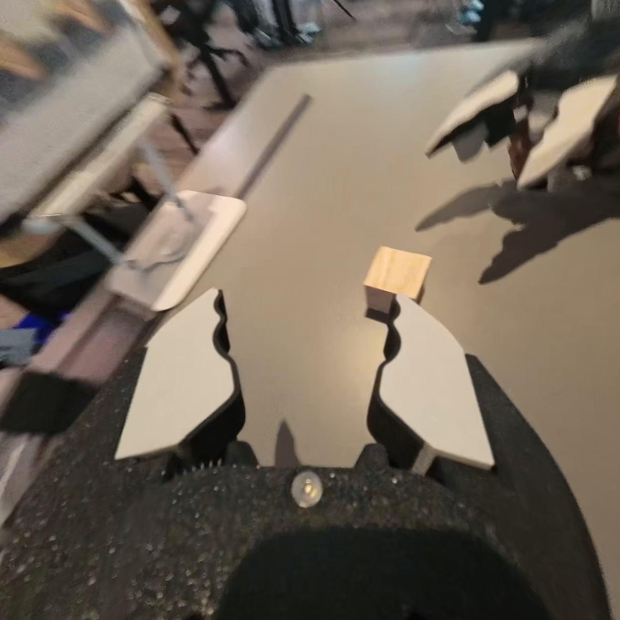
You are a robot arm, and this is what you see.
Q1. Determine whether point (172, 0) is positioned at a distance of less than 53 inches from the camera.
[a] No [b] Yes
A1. a

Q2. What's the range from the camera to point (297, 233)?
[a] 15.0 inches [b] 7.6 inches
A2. a

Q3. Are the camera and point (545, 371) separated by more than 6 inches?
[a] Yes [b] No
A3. a

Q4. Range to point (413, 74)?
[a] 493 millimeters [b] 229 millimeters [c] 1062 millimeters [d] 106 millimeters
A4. a

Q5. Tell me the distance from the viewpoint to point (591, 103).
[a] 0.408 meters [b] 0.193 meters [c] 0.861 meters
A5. b

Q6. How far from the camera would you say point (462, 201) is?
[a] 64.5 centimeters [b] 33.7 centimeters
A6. b

